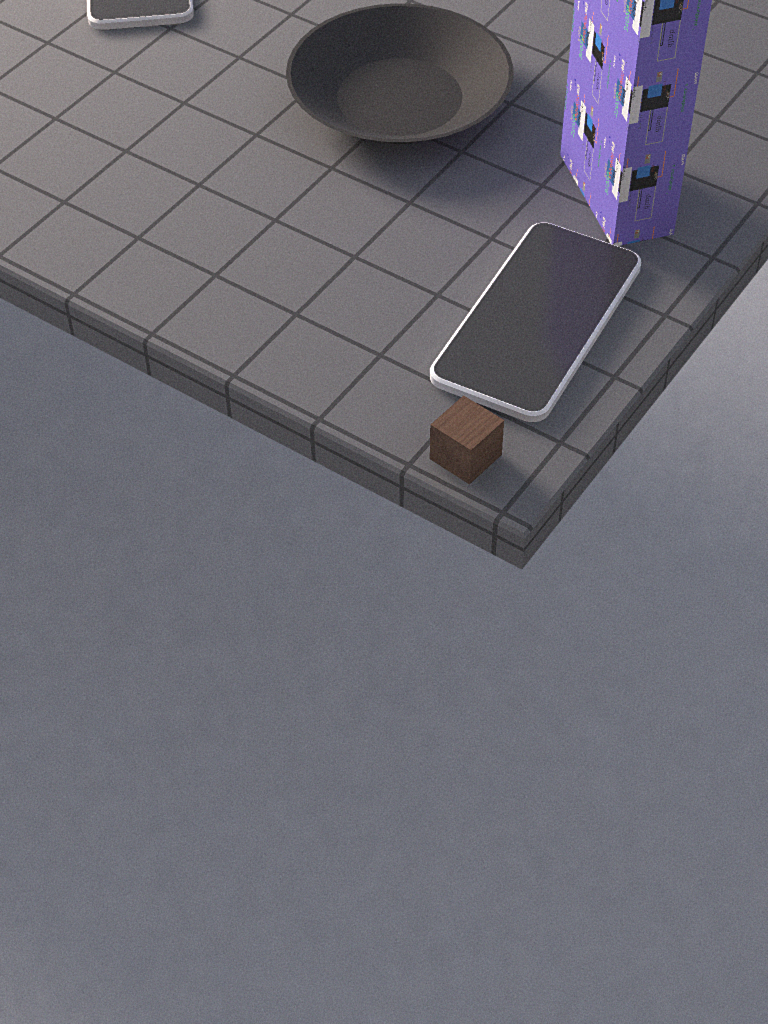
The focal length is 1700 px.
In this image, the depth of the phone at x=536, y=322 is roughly 0.96 m.
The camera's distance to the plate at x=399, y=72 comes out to 1.12 m.
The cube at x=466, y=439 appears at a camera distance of 0.88 m.
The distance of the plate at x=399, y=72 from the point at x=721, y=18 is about 0.23 m.
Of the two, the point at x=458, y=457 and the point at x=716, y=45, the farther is the point at x=716, y=45.
